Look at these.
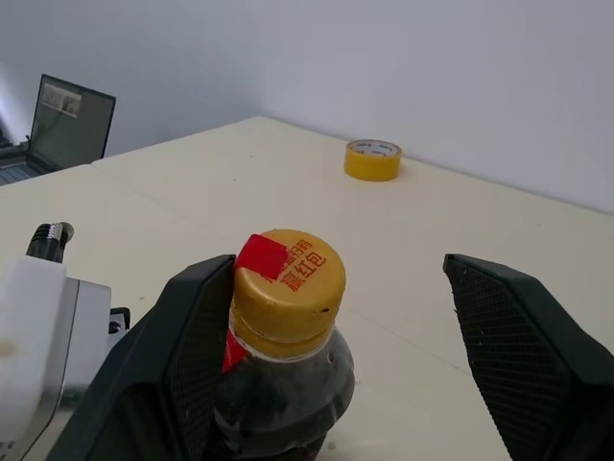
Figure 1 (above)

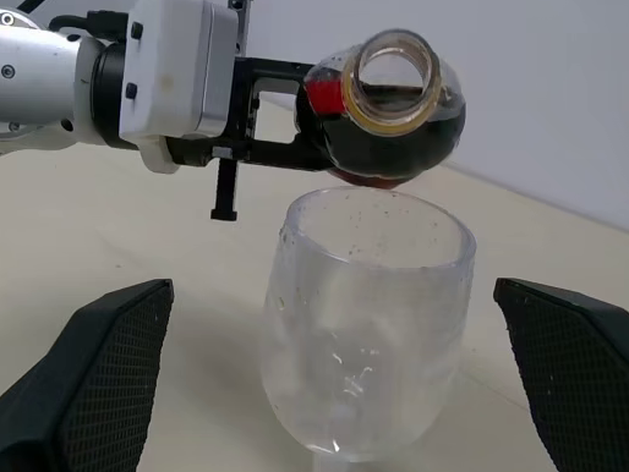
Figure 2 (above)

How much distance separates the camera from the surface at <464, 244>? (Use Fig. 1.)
approx. 42.3 cm
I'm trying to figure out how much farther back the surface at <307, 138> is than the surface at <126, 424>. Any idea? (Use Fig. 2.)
approx. 12.3 cm
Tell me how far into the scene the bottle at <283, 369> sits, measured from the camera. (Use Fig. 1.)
approx. 10.5 cm
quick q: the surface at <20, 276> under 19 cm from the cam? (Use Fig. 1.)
yes
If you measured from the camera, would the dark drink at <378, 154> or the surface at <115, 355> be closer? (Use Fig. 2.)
the surface at <115, 355>
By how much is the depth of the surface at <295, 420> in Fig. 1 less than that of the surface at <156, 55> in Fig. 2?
5.7 cm
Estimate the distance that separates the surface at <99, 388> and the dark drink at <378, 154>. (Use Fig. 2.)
approx. 12.8 cm
